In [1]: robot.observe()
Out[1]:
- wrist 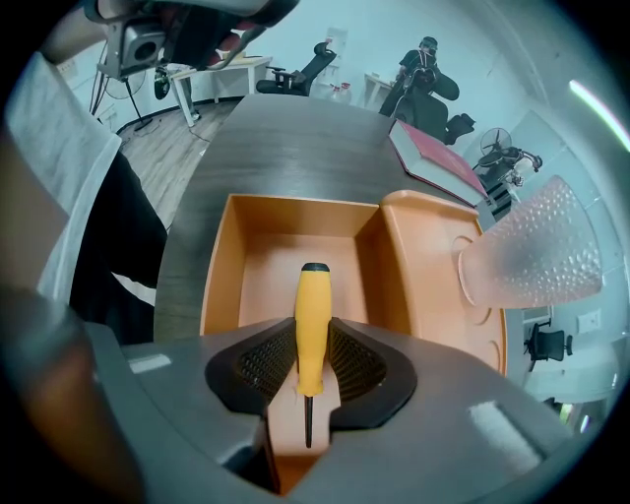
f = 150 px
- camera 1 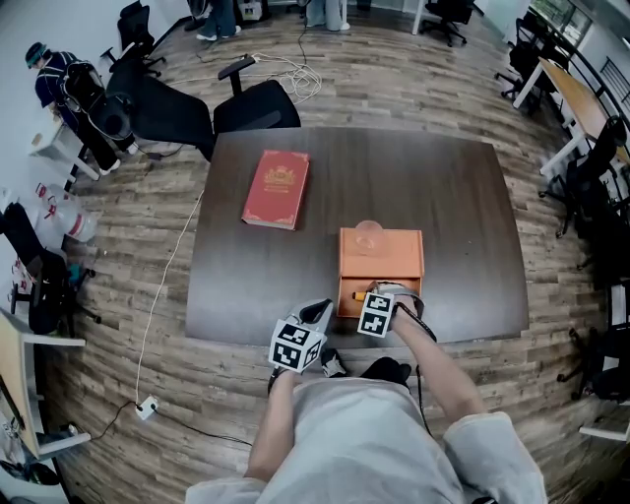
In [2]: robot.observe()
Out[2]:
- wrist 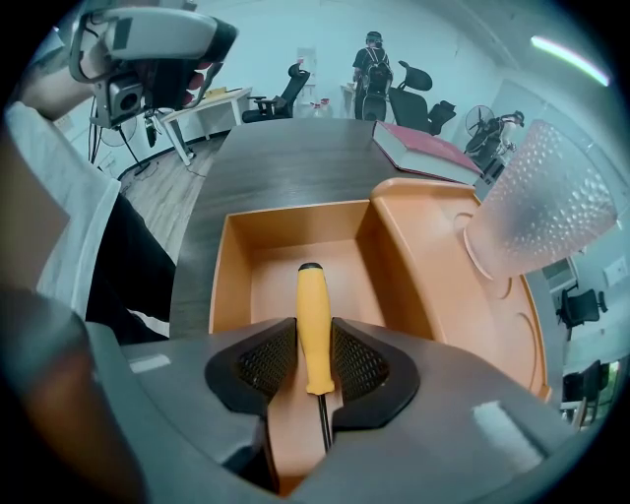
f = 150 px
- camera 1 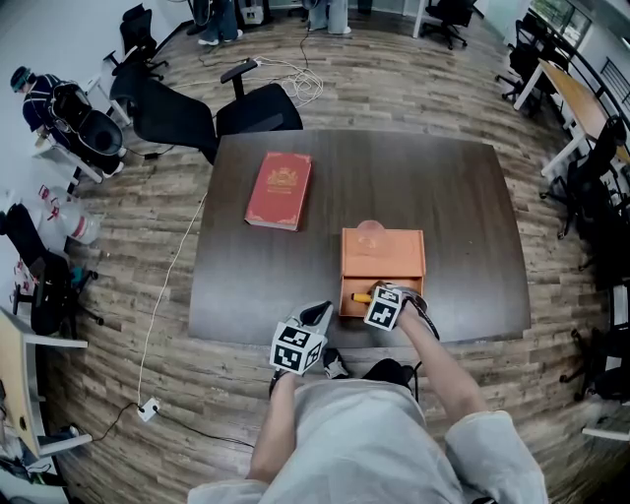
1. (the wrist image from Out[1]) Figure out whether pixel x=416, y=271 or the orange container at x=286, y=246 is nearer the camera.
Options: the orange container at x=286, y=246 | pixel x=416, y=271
pixel x=416, y=271
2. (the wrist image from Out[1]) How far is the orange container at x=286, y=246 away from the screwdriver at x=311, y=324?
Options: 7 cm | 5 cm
7 cm
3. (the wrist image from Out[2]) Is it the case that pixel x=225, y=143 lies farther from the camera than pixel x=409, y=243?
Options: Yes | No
Yes
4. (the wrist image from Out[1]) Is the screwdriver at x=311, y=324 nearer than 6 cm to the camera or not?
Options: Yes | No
No
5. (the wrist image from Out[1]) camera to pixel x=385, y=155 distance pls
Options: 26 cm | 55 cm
26 cm
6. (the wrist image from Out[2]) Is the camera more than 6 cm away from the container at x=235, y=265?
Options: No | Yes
Yes
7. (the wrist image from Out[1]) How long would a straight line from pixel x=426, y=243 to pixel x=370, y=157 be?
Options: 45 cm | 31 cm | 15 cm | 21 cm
21 cm
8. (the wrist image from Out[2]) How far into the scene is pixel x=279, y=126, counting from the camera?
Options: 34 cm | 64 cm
34 cm
